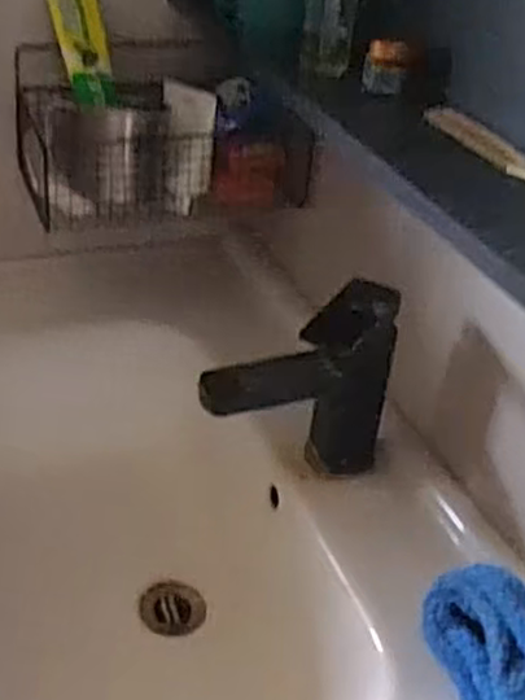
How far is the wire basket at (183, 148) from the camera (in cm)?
93.7
